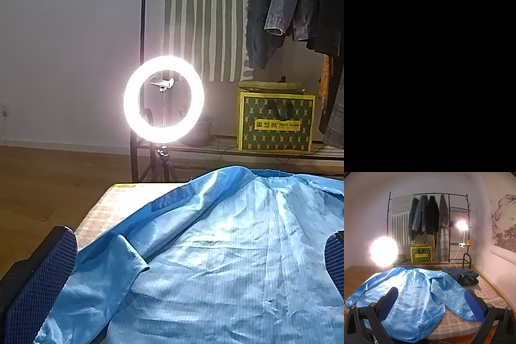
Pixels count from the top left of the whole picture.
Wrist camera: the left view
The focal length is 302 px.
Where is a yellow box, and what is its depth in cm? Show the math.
Location: (276, 123)
Opposite edges: (273, 150), (277, 92)
Size in the image = sqrt((277 - 273)^2 + (150 - 92)^2) = 58 px
Real size ≈ 26.0 cm
Distance from the camera = focal length * real size / size in the image = 302 * 26.0 / 58 = 135.4 cm
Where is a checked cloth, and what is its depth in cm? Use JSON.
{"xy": [99, 213], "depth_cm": 74.8}
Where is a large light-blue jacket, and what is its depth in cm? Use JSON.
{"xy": [246, 286], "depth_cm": 48.3}
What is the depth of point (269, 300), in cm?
44.6
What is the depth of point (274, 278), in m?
0.493
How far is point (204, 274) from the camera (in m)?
0.519
